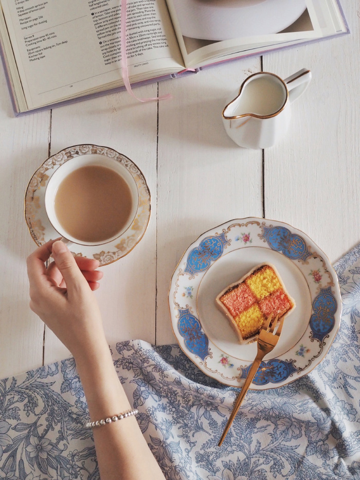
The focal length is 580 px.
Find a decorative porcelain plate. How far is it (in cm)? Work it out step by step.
Position in the image: (230, 267)
Edges: (172, 281), (338, 322)
Size in pixels = sqrt((338 - 172)**2 + (322 - 281)**2) = 171 px
Real size ~ 18.2 cm
Depth = focal length * real size / size in pixels = 580 * 18.2 / 171 = 61.7 cm
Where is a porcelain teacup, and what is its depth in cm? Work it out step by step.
Position in the image: (71, 169)
Edges: (47, 214), (130, 173)
Size in pixels = sqrt((130 - 47)**2 + (214 - 173)**2) = 93 px
Real size ~ 9.7 cm
Depth = focal length * real size / size in pixels = 580 * 9.7 / 93 = 60.5 cm
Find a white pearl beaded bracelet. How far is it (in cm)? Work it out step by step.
Position in the image: (112, 419)
Edges: (86, 427), (138, 410)
Size in pixels = sqrt((138 - 86)**2 + (427 - 410)**2) = 55 px
Real size ~ 5.1 cm
Depth = focal length * real size / size in pixels = 580 * 5.1 / 55 = 53.8 cm
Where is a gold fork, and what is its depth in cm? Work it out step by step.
Position in the image: (263, 350)
Edges: (218, 446), (278, 315)
Size in pixels = sqrt((278 - 218)**2 + (446 - 315)**2) = 144 px
Real size ~ 14.7 cm
Depth = focal length * real size / size in pixels = 580 * 14.7 / 144 = 59.2 cm
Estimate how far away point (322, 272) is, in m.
0.616
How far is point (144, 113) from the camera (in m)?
0.656
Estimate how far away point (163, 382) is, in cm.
61.4
